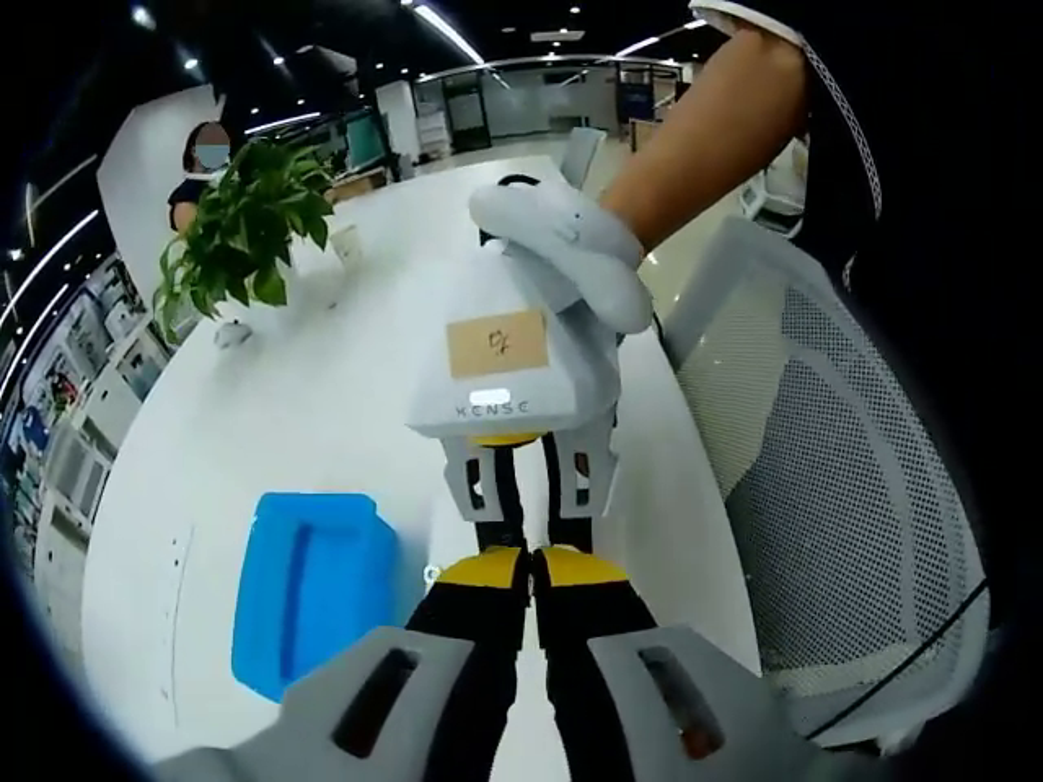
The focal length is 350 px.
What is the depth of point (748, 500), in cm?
24.7
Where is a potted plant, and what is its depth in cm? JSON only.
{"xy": [266, 202], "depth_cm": 34.2}
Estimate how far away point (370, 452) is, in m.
0.302
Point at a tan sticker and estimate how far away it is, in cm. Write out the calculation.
Location: (497, 342)
Opposite edges: (449, 351), (544, 337)
Size in pixels = √((544 - 449)² + (351 - 337)²) = 96 px
Real size ≈ 2.5 cm
Distance from the camera = focal length × real size / size in pixels = 350 × 2.5 / 96 = 9.1 cm
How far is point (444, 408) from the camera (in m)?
0.087
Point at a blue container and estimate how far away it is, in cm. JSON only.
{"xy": [316, 579], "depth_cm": 21.3}
